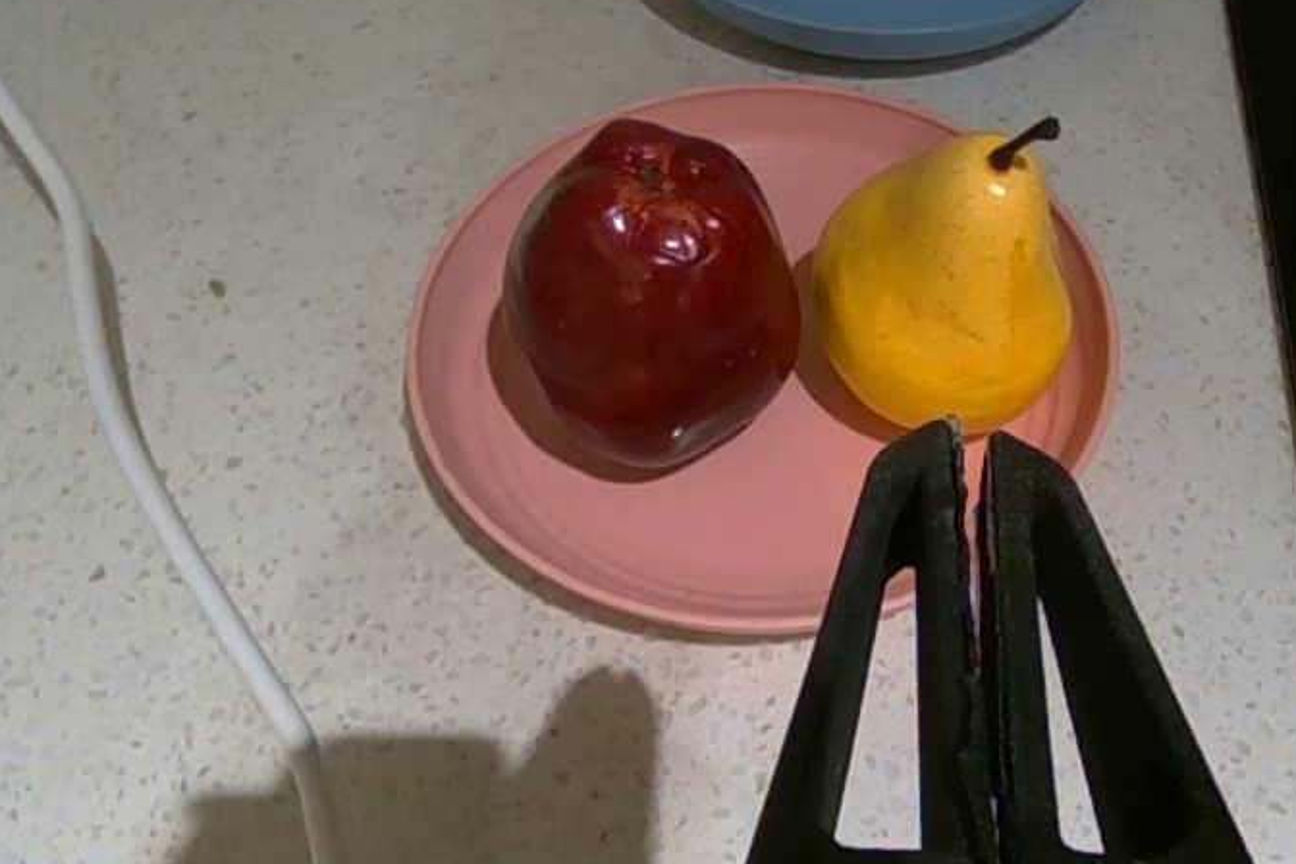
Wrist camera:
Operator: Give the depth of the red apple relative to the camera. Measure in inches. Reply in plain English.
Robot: The red apple sits 11.4 inches from the camera.
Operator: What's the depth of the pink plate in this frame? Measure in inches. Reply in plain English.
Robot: The camera is separated from the pink plate by 13.2 inches.
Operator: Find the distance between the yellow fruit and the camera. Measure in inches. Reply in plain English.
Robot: The yellow fruit appears at a camera distance of 12.1 inches.
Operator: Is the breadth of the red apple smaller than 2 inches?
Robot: nope
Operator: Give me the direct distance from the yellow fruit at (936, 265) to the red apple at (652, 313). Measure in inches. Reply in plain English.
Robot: A straight line from the yellow fruit at (936, 265) to the red apple at (652, 313) would be 2.8 inches long.
